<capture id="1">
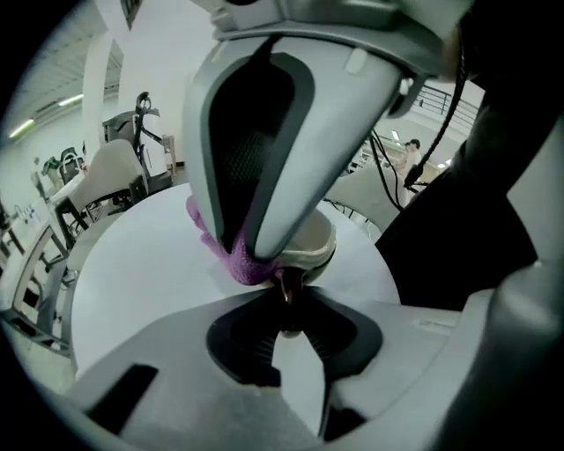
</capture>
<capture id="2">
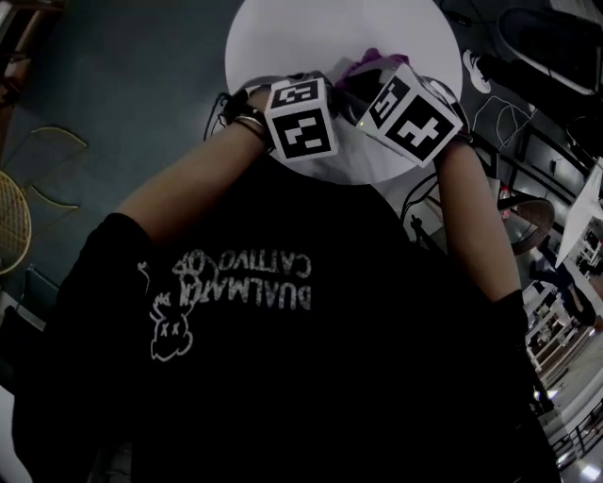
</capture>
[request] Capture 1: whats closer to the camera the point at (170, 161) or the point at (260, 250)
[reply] The point at (260, 250).
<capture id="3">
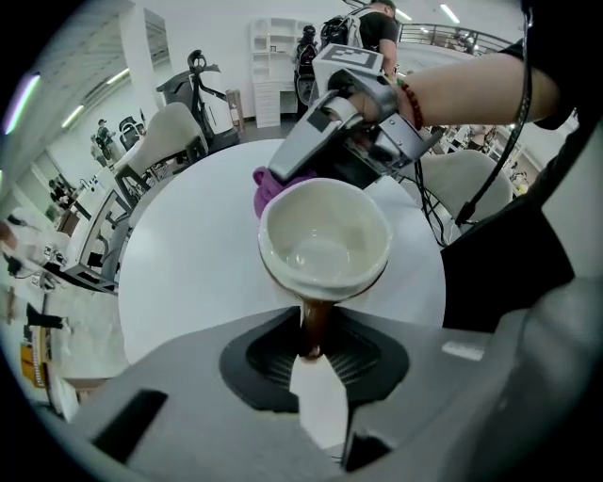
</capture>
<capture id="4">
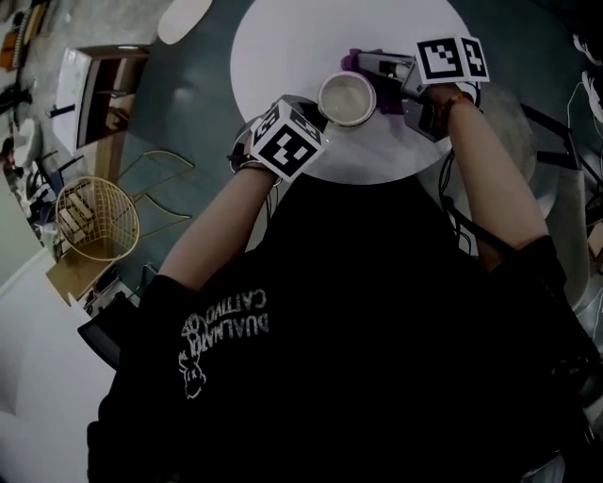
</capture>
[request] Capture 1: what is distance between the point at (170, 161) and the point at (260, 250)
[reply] Roughly 269.0 cm.
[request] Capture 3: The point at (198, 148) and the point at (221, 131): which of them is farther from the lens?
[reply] The point at (221, 131).
